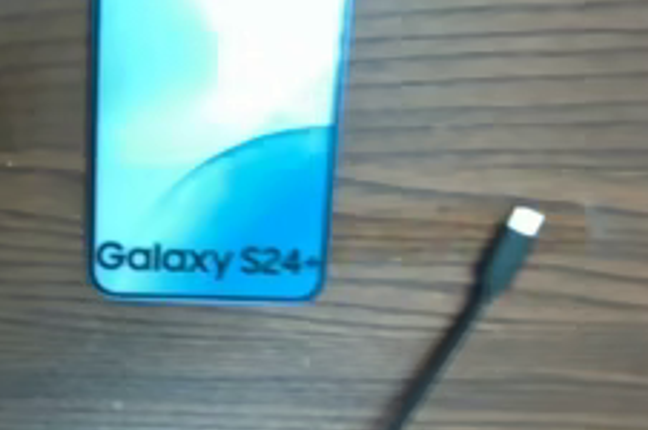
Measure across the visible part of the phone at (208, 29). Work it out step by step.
Actual size ≈ 7.6 cm
Edge pixels: (92, 27), (347, 33)
Apparent size = √((347 − 92)² + (33 − 27)²) = 255 px
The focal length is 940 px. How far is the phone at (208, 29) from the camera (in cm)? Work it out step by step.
Depth = focal length × actual size / apparent size = 940 × 7.6 / 255 = 28.0 cm
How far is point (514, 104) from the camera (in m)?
0.30
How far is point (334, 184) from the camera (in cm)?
29.4
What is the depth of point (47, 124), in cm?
29.0
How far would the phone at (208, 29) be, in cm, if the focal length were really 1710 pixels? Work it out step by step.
Depth = focal length × actual size / apparent size = 1710 × 7.6 / 255 = 51.0 cm
